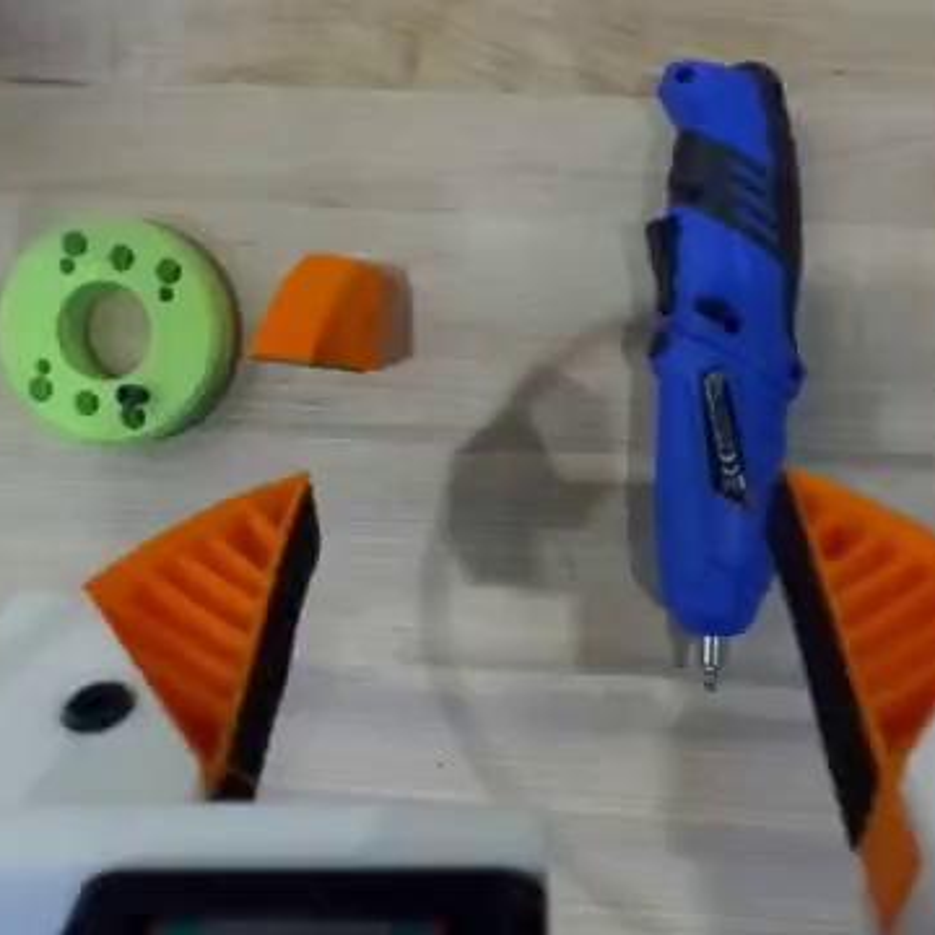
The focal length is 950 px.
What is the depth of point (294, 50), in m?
0.373
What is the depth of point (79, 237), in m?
0.368
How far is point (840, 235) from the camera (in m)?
0.364
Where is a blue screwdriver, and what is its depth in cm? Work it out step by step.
Position in the image: (728, 250)
Opposite edges: (724, 66), (724, 640)
Apparent size = 640 − 66 = 574 px
Real size ≈ 20.1 cm
Depth = focal length × real size ÷ apparent size = 950 × 20.1 ÷ 574 = 33.3 cm
